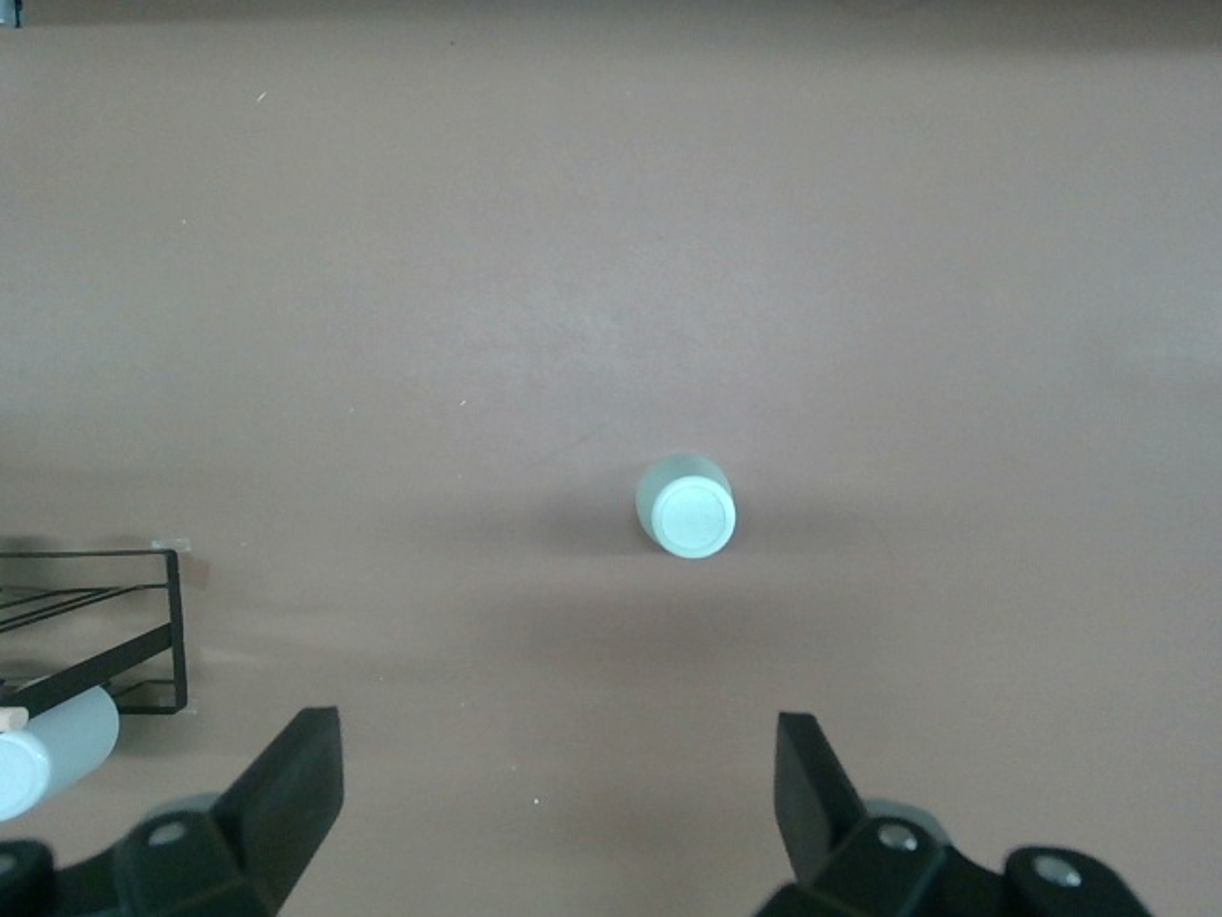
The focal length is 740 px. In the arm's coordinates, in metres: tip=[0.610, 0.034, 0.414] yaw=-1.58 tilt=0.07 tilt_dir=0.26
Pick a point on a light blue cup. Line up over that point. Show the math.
Light blue cup: pixel (684, 497)
Going straight down, the gripper lands at: (608, 513)
Error right in the picture ≈ 0.053 m
Error up in the picture ≈ 0.019 m
Picture right, in the arm's axes = (cos(yaw), sin(yaw)) = (cos(-1.58), sin(-1.58)) = (-0.009, -1.000)
Picture up, in the arm's axes = (-sin(yaw), cos(yaw)) = (1.000, -0.009)
Move = error right × picture right + error up × picture up = 0.053 × (-0.009, -1.000) + 0.019 × (1.000, -0.009) = (0.019, -0.053) m
New position = tip + move = (0.610, 0.034) + (0.019, -0.053) = (0.629, -0.019) m
Length of the move = √(0.019² + (-0.053)²) = 0.056 m
Already lined up (within 0.02 m)? 0.056 ≥ 0.02, so no
